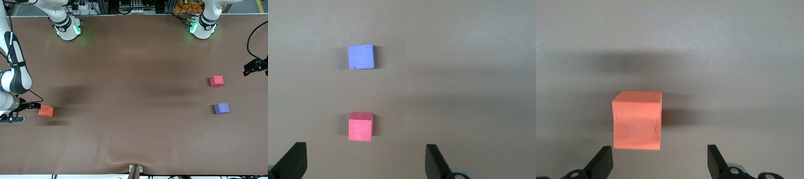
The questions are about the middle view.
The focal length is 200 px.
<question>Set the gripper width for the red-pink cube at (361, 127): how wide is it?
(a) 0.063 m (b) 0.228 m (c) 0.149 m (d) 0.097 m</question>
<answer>(a)</answer>
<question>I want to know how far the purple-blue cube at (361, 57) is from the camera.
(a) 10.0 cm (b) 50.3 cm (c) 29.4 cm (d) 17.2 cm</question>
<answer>(b)</answer>
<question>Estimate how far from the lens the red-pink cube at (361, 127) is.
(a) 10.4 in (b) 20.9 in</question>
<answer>(b)</answer>
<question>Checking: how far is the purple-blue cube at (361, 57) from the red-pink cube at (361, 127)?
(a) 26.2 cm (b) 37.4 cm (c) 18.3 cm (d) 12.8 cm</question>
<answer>(c)</answer>
